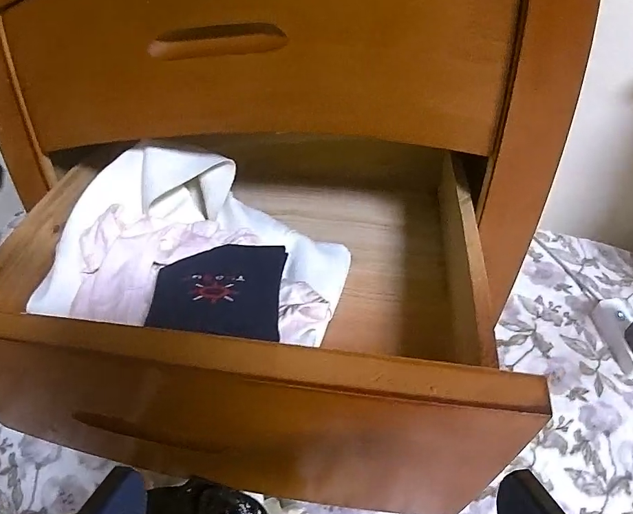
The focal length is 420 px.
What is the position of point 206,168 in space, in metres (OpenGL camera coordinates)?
(-0.090, 0.076, -0.338)

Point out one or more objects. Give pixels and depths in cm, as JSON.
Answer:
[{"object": "white shirt", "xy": [166, 184], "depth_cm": 32.7}, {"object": "pale pink garment", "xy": [118, 268], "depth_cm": 28.7}, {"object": "folded navy cloth", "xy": [221, 294], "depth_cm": 25.9}]

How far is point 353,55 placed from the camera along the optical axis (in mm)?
248

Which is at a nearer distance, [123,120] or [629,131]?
[123,120]

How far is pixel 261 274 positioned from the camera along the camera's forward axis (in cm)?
27.6

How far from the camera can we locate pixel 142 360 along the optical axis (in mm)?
153

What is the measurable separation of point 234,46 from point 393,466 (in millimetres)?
268

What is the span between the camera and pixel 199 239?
309mm

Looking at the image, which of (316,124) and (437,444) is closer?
(437,444)

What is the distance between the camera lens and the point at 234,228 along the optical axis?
334 millimetres

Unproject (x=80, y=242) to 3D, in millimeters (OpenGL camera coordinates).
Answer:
(-185, 19, -299)

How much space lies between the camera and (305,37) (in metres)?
0.244

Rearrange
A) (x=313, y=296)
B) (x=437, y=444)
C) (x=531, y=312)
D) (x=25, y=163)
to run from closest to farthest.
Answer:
(x=437, y=444), (x=313, y=296), (x=25, y=163), (x=531, y=312)

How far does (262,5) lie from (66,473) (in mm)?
466

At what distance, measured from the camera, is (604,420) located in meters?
0.388

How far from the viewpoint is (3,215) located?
0.900 m

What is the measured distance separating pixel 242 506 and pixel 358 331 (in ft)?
0.474

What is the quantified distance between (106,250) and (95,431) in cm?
13.7
